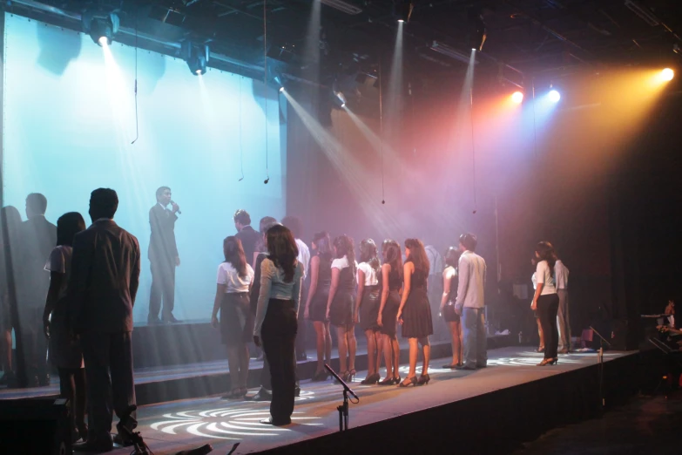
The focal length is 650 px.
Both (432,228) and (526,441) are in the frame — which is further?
(432,228)

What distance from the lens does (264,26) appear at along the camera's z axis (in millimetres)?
9391

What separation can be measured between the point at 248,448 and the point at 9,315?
3575 millimetres

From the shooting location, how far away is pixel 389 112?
1270 centimetres

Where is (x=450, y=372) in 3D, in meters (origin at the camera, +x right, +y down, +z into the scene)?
(1.33, 1.75, 7.80)

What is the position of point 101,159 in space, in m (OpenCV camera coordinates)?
(-3.10, -0.89, 8.37)

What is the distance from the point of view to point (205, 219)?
9516mm

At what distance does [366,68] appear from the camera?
11211mm

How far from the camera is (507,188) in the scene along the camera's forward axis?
1403cm

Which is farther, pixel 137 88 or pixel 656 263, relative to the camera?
pixel 656 263

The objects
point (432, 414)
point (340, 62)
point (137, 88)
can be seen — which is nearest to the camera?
point (432, 414)

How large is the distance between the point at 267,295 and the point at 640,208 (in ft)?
33.8

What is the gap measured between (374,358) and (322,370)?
675mm

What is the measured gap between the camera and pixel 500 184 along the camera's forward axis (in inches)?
553

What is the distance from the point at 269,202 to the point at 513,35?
5.24 metres

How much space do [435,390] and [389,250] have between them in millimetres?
1447

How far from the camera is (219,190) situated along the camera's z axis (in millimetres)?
9734

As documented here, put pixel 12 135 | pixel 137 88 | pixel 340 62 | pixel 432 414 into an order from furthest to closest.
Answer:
1. pixel 340 62
2. pixel 137 88
3. pixel 12 135
4. pixel 432 414

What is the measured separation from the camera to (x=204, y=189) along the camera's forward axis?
9.55 metres

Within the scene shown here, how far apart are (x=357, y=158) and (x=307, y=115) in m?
1.75

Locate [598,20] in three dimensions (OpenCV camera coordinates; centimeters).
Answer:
(425, -341, 1065)

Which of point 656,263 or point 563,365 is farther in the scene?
point 656,263

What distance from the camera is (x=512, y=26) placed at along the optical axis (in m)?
10.8
